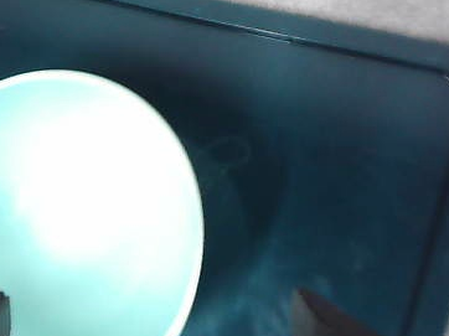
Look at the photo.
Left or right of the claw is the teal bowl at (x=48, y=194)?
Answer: left
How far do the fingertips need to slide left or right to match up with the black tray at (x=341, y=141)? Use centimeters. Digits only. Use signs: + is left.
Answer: -7.7
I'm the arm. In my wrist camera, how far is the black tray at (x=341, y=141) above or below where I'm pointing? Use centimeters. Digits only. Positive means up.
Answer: 0.2
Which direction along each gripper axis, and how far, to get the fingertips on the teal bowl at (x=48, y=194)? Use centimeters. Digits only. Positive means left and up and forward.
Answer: (4.6, -2.7, 12.8)
